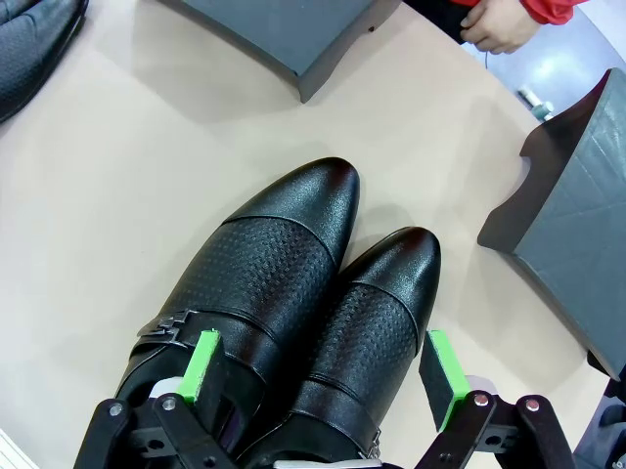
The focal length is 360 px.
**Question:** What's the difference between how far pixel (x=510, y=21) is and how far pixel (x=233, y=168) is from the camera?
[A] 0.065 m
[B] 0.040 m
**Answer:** A

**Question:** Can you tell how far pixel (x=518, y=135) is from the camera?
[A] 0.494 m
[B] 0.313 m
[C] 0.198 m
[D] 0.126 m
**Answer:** B

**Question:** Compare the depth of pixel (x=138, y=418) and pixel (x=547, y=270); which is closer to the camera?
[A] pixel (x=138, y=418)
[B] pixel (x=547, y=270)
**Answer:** A

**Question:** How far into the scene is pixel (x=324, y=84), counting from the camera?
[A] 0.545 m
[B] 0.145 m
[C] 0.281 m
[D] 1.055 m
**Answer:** C

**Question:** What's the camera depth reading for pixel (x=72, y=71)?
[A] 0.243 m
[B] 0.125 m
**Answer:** A

